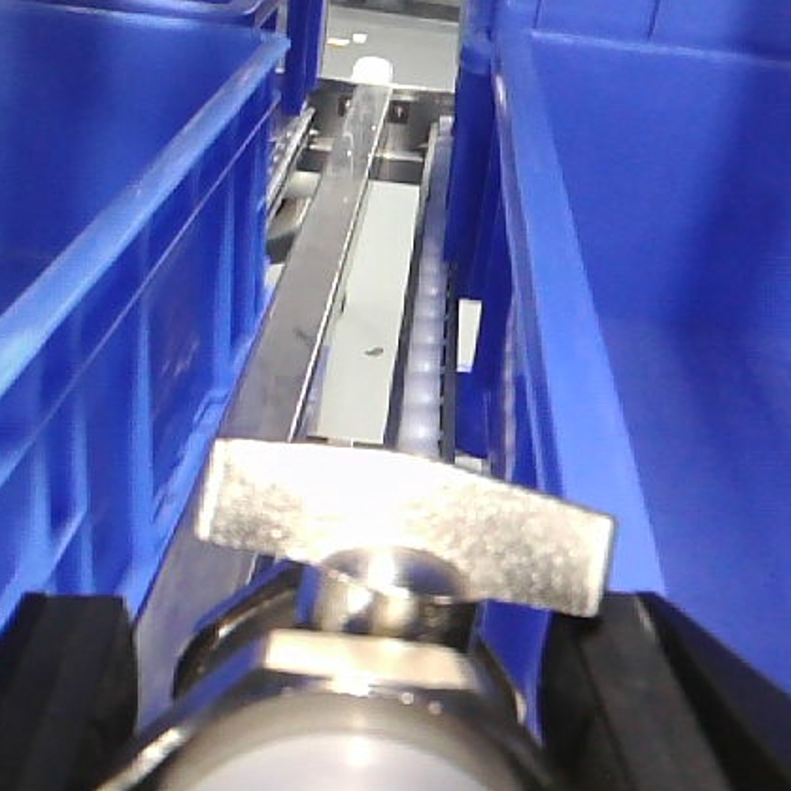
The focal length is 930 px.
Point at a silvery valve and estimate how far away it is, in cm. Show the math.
Location: (406, 538)
Endpoints: (196, 525), (608, 564)
Size in the image = sqrt((608 - 196)^2 + (564 - 525)^2) = 414 px
Actual size ≈ 4.6 cm
Distance = focal length * actual size / size in the image = 930 * 4.6 / 414 = 10.3 cm
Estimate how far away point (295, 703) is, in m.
0.091
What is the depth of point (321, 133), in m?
1.121
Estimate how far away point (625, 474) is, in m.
0.206
